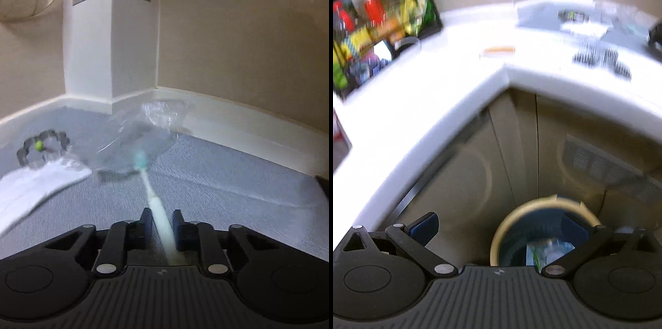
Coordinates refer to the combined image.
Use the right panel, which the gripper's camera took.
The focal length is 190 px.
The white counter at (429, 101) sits 24.3 centimetres from the camera.
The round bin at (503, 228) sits 47.1 centimetres from the camera.
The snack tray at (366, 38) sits 35.0 centimetres from the camera.
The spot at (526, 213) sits 48.9 centimetres from the camera.
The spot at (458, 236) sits 39.2 centimetres from the camera.
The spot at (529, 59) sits 23.8 centimetres from the camera.
